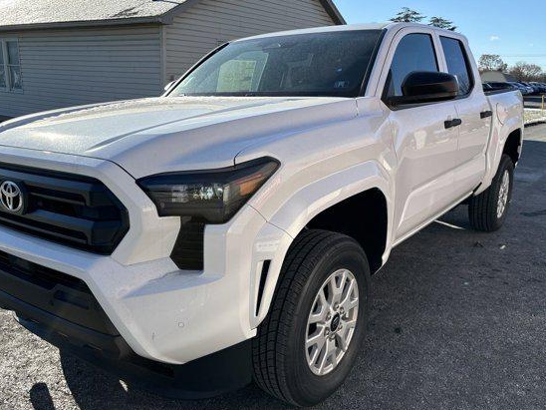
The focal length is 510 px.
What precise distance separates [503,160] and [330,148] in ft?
12.2

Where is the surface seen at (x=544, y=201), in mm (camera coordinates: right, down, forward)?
(3867, -56, 7363)

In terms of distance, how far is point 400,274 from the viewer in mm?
4351

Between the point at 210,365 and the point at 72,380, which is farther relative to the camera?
the point at 72,380

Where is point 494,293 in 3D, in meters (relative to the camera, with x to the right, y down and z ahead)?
(1.71, 0.69, 3.99)

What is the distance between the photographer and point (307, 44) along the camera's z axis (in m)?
3.57

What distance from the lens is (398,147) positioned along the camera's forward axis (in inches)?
119

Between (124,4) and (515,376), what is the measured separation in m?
12.4

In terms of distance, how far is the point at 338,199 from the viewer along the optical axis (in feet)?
7.96

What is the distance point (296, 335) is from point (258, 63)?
220 centimetres

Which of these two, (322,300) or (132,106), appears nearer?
(322,300)

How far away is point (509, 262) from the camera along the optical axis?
15.3 feet

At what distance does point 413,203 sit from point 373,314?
2.78ft

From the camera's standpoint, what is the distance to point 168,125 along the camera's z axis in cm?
221

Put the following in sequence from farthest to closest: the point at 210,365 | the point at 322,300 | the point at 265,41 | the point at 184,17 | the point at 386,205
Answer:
1. the point at 184,17
2. the point at 265,41
3. the point at 386,205
4. the point at 322,300
5. the point at 210,365

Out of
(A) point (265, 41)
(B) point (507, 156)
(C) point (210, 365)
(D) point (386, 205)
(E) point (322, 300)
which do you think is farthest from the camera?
(B) point (507, 156)

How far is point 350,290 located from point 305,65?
62.3 inches

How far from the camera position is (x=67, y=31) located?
43.2 feet

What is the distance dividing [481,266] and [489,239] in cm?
90

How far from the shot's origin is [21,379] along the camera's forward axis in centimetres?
279

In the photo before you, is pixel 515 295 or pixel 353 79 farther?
pixel 515 295

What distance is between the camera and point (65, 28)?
1301cm

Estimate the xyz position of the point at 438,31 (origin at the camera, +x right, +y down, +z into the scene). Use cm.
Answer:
(134, -141, 417)
